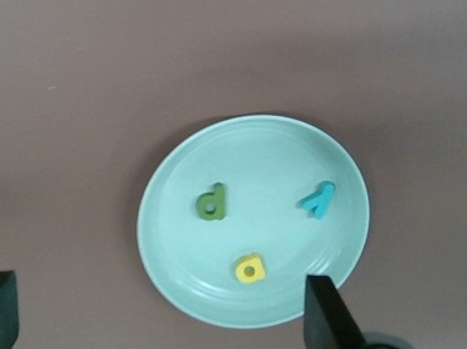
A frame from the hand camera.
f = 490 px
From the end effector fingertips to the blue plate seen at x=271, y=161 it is twenty-seven centimetres.
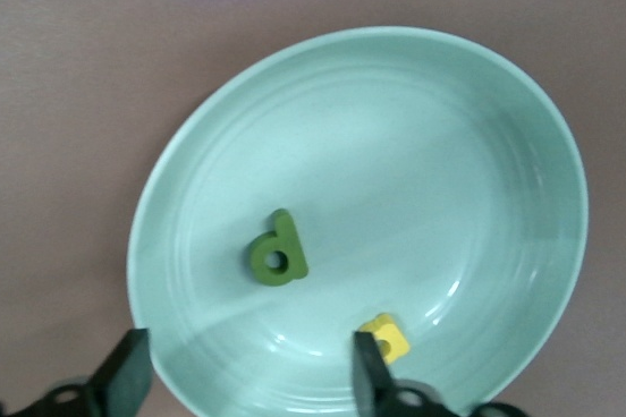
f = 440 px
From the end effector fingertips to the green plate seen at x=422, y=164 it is eleven centimetres.
